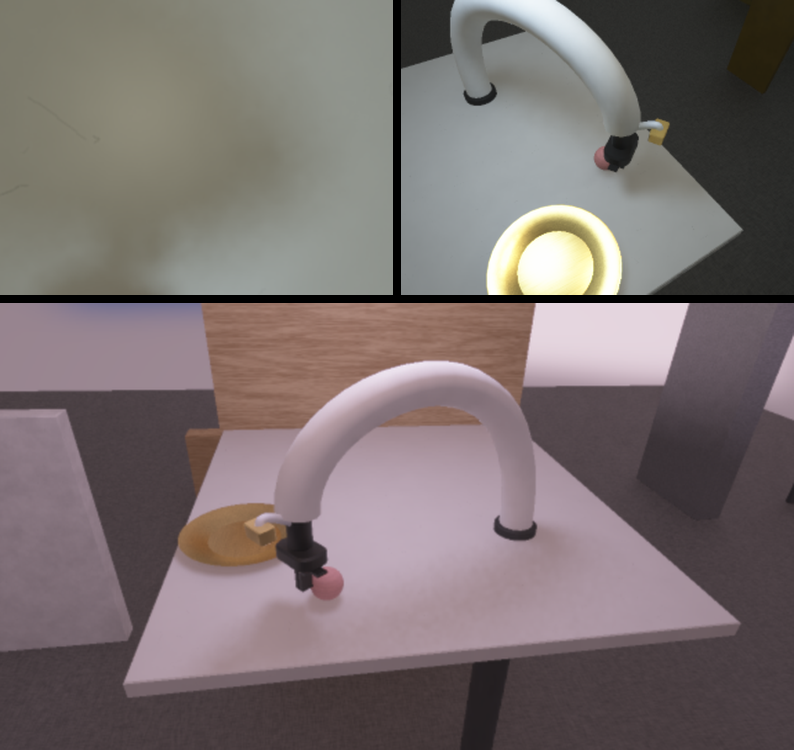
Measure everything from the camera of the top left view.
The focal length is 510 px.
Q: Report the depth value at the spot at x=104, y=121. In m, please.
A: 0.153 metres
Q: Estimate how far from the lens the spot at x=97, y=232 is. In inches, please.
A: 6.2 inches
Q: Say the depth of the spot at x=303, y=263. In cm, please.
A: 16.6 centimetres
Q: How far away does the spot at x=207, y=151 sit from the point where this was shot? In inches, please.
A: 6.2 inches
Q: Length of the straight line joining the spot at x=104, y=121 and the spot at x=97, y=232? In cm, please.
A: 3.5 centimetres
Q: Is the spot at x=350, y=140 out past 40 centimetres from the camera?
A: nope
